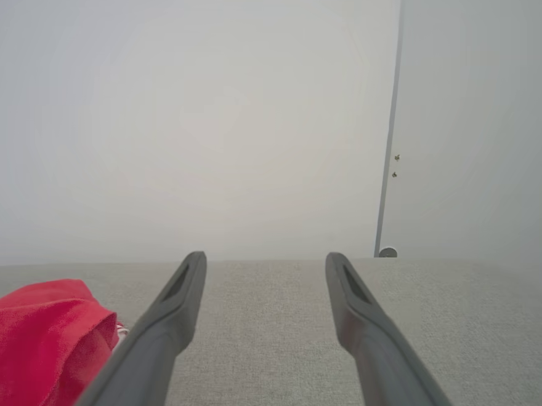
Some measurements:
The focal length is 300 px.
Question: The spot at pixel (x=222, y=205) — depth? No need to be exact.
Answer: 63cm

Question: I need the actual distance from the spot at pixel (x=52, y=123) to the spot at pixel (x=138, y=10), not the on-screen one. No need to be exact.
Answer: 27cm

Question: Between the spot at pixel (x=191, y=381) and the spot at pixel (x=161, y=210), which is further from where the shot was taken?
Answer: the spot at pixel (x=161, y=210)

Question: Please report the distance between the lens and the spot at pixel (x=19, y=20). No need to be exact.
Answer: 51cm

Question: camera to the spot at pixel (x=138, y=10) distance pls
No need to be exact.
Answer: 51cm

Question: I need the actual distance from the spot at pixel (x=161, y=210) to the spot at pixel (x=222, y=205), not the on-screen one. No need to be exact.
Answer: 13cm

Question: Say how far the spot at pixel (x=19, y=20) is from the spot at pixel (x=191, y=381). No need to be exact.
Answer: 66cm

